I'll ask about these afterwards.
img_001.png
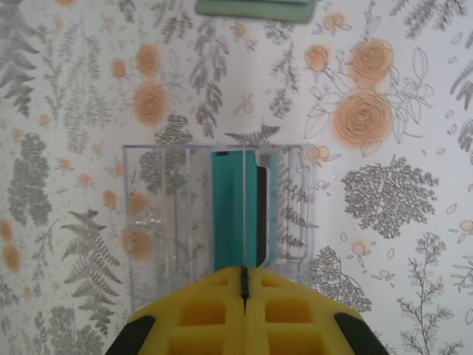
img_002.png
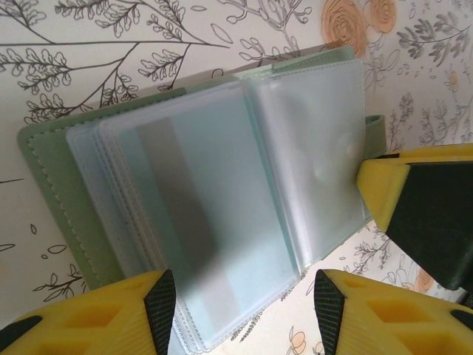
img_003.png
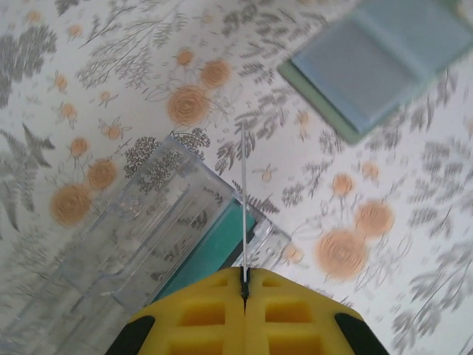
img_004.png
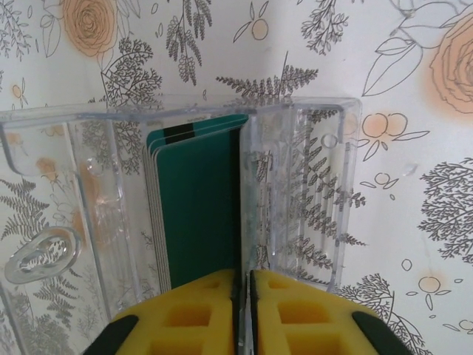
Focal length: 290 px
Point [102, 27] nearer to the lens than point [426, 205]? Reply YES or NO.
NO
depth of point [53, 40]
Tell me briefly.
Point [53, 40] sits about 17.7 cm away.
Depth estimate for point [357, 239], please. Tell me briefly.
Estimated at 14.3 cm.
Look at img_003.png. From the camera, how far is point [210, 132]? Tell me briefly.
Point [210, 132] sits about 27.2 cm away.
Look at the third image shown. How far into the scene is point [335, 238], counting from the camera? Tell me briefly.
The camera is 24.1 cm from point [335, 238].
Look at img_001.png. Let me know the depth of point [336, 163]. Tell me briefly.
Close to 22.1 cm.
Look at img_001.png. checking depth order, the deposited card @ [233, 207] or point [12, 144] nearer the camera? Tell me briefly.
The deposited card @ [233, 207], it seems.
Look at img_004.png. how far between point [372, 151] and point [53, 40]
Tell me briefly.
It's about 19.6 cm.
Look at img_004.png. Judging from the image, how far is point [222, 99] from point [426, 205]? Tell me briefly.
That's roughly 10.7 cm.
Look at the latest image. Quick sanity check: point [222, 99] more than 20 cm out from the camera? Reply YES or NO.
NO
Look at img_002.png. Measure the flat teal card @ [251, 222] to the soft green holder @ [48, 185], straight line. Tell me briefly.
The distance is about 7.3 cm.
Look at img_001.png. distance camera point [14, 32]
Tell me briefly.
35.0 cm or so.
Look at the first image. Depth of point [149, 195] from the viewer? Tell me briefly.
Point [149, 195] sits about 29.7 cm away.
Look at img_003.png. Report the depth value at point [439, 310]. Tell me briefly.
It's roughly 22.1 cm from the lens.
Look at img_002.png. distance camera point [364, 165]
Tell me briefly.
Close to 15.6 cm.
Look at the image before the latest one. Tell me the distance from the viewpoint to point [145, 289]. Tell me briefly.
The depth is 24.9 cm.
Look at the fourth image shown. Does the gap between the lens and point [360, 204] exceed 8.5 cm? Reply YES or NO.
YES
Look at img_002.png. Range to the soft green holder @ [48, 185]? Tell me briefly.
Close to 9.2 cm.
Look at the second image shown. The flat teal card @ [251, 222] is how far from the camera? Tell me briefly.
That's 11.7 cm.
